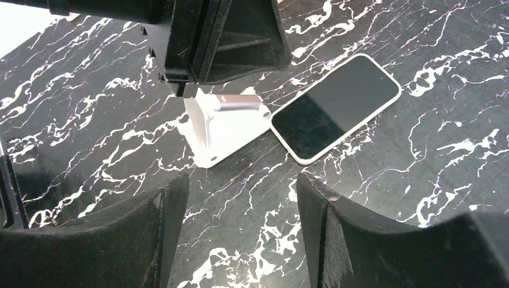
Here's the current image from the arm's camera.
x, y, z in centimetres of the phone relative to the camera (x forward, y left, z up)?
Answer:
31.4, -9.6, 4.7
